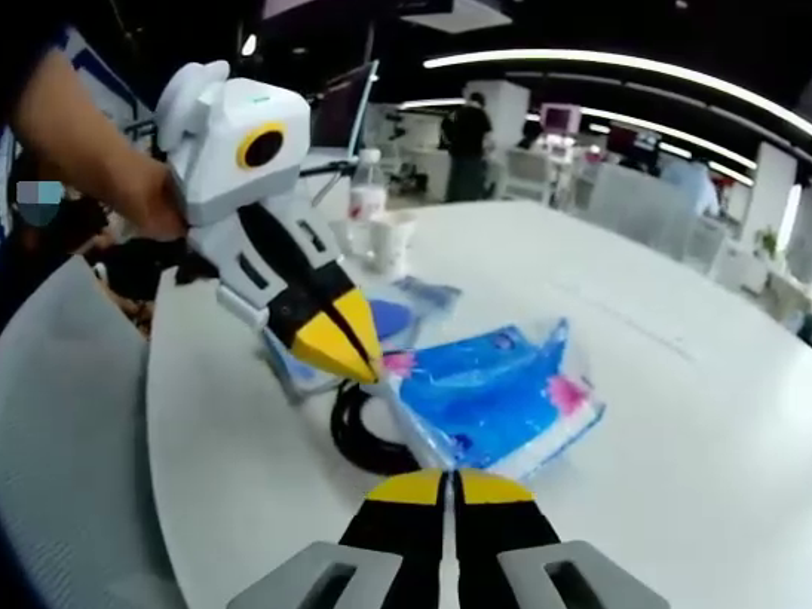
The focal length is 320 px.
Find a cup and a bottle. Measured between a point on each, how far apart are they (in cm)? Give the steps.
Cup: pixel (392, 228), depth ~ 40.8 cm
Bottle: pixel (368, 184), depth ~ 44.8 cm
Gap across the image ~ 10.2 cm
Depth gap = 44.8 - 40.8 = 4.0 cm
Total distance = sqrt(gap across the image**2 + depth gap**2) = sqrt(10.2**2 + 4.0**2) = 11.0 cm
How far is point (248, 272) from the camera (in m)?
0.139
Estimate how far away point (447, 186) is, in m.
3.521
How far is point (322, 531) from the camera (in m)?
0.157
